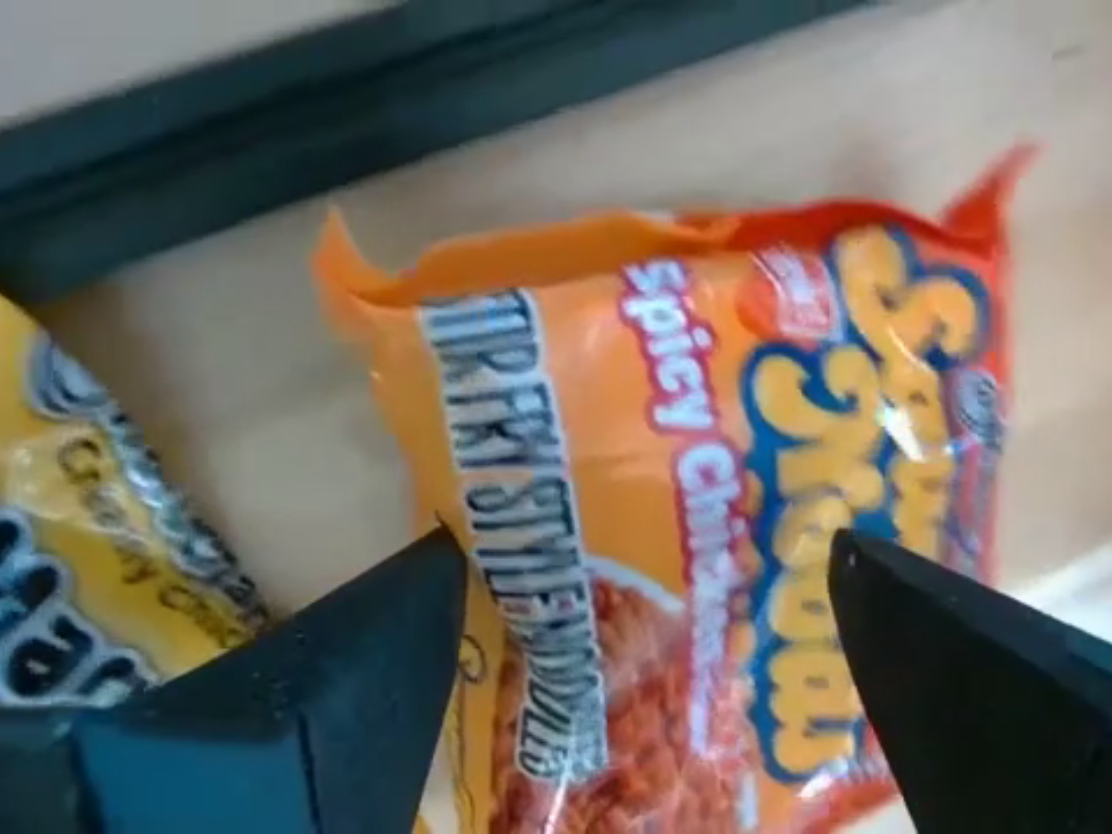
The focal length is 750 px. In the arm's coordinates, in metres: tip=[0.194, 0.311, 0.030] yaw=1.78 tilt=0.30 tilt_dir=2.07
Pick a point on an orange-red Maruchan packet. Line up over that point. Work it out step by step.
Orange-red Maruchan packet: pixel (756, 464)
Where the gripper would land: (646, 555)
Offset right in the image ≈ 0.016 m
Offset up in the image ≈ 0.014 m
Image right, in the arm's axes = (cos(yaw), sin(yaw)) = (cos(1.78), sin(1.78)) = (-0.208, 0.978)
Image up, in the arm's axes = (-sin(yaw), cos(yaw)) = (-0.978, -0.208)
Move = offset right × image right + offset up × image up = 0.016 × (-0.208, 0.978) + 0.014 × (-0.978, -0.208) = (-0.017, 0.013) m
New position = tip + move = (0.194, 0.311) + (-0.017, 0.013) = (0.177, 0.324) m
Length of the move = √((-0.017)² + 0.013²) = 0.021 m
Lined up to begin with (within 0.02 m)? 0.021 ≥ 0.02, so no
